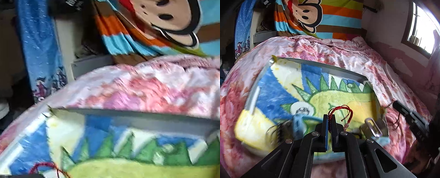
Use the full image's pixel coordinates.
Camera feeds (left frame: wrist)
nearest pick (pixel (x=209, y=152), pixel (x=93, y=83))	Pixel (x=209, y=152).
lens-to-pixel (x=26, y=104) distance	48 in.
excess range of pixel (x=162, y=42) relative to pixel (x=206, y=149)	43 in.
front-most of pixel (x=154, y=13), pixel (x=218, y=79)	Pixel (x=218, y=79).
